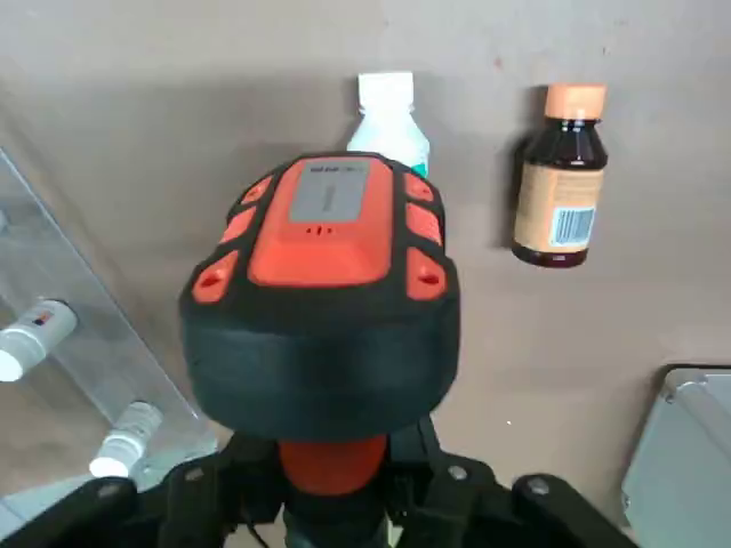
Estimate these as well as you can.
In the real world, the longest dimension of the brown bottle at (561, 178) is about 10 cm.
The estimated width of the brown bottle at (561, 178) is 4 cm.
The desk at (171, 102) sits 26 cm from the camera.
